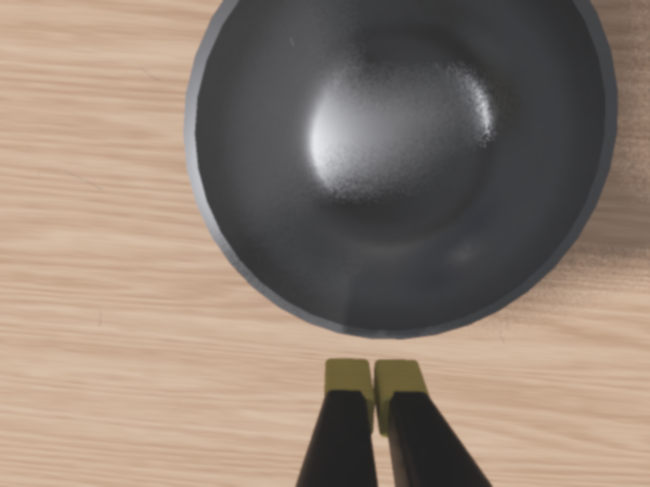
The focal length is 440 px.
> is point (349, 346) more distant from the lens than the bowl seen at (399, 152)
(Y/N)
Y.
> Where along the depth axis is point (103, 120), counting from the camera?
It's about 13.9 cm away.
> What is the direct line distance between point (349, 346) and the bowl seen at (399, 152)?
That's roughly 7.2 cm.
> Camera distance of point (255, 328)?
16.0 cm or so.
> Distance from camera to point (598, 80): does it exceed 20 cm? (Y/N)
N.
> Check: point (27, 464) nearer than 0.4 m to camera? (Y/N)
Y.
